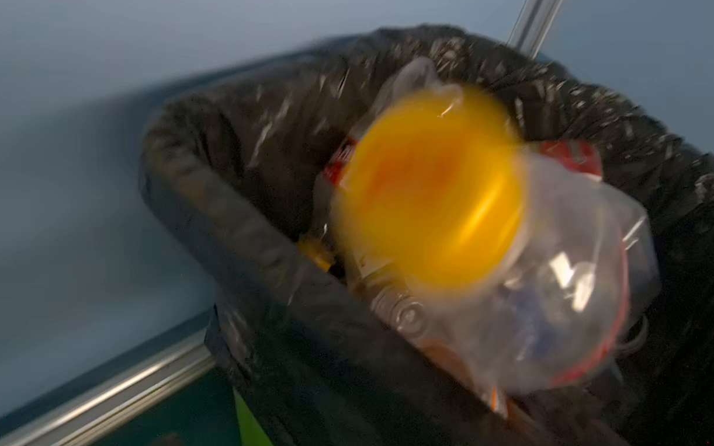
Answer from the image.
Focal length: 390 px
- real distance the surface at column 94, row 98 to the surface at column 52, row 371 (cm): 25.1
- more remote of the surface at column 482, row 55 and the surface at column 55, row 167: surface at column 482, row 55
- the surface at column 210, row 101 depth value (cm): 17.8
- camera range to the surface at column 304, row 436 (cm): 19.1
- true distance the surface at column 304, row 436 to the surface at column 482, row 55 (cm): 28.3
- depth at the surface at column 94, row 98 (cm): 23.6
